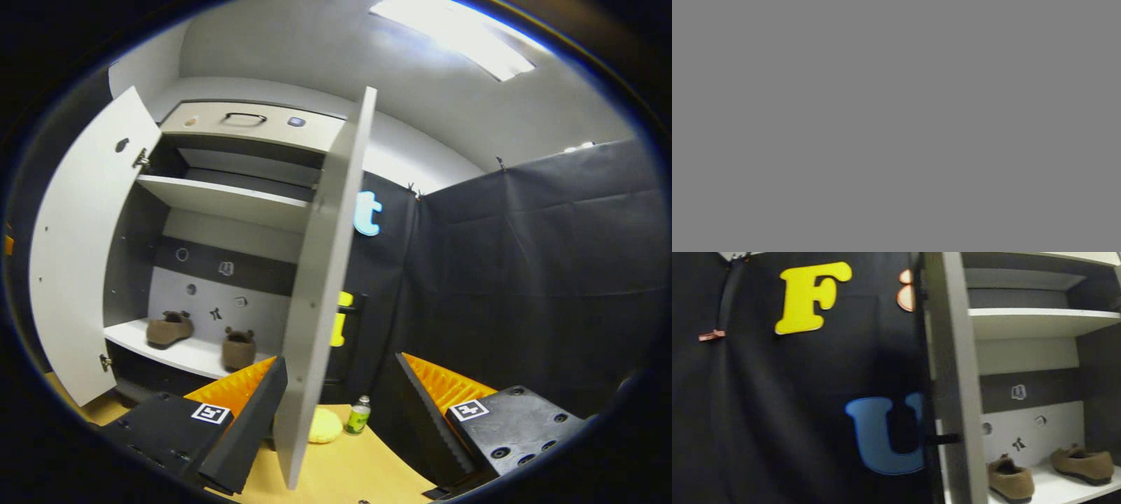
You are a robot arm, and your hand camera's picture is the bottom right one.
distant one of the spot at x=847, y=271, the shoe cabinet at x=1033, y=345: spot at x=847, y=271
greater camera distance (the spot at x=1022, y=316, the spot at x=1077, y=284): spot at x=1077, y=284
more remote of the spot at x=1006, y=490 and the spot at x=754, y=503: spot at x=754, y=503
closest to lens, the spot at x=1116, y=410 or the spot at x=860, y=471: spot at x=1116, y=410
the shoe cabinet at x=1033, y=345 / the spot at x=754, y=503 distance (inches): 44.9
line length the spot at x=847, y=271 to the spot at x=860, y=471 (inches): 33.0
